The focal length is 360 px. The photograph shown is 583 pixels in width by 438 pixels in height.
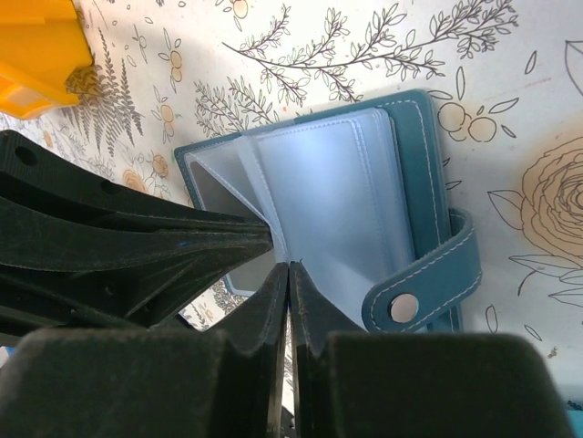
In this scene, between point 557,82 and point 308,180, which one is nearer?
point 557,82

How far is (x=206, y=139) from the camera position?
207 millimetres

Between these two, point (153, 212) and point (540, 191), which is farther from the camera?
point (153, 212)

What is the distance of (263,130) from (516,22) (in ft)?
0.349

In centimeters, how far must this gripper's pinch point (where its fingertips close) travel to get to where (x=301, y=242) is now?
2.6

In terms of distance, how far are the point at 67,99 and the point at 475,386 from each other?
28.2 centimetres

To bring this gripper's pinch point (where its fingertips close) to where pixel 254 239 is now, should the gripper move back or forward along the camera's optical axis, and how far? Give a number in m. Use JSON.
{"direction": "forward", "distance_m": 0.031}

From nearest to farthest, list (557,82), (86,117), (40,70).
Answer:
(557,82) < (40,70) < (86,117)

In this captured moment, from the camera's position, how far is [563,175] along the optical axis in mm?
105

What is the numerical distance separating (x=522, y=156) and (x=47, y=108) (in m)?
0.300

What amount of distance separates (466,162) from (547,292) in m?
0.052

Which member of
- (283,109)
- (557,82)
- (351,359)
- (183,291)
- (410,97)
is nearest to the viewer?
(351,359)

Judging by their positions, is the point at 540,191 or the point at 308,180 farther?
the point at 308,180

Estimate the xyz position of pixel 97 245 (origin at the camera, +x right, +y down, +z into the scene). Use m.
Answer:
(-0.074, 0.009, 0.136)

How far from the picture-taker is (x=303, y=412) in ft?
0.204

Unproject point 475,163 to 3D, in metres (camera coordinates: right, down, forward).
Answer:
(0.061, -0.020, 0.119)

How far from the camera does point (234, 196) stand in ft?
0.643

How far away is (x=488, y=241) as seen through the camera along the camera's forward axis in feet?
0.415

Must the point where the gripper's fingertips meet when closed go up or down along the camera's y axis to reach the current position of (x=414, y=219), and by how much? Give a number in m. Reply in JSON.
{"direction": "up", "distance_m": 0.021}

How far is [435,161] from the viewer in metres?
0.119

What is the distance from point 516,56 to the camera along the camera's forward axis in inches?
3.96

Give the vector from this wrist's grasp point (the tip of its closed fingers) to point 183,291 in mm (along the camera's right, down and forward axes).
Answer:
(-56, 17, 40)

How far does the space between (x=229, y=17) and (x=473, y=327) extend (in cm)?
17.0

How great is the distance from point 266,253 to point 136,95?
0.140 metres

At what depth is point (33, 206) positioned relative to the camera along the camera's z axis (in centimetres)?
13.4

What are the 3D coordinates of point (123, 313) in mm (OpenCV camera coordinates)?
(-78, 42, 164)

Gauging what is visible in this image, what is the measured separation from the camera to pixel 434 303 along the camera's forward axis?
0.342ft
